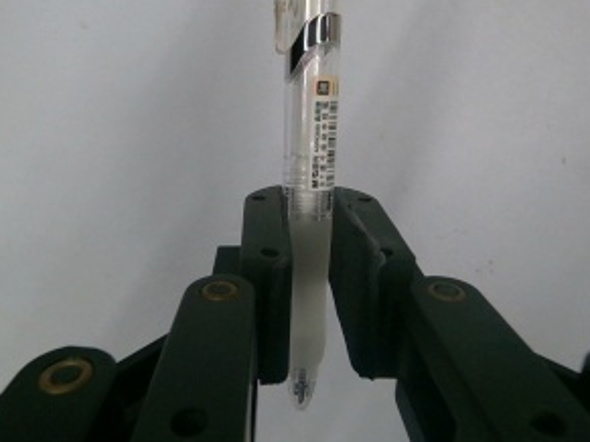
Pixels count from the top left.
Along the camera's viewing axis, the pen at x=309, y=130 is 9.5 cm out.
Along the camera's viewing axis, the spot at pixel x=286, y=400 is 17.7 cm out.
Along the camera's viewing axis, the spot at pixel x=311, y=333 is 10.5 cm out.
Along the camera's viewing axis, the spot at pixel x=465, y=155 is 17.6 cm out.
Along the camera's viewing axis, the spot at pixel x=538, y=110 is 17.6 cm out.
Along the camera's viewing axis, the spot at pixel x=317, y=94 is 9.4 cm out.
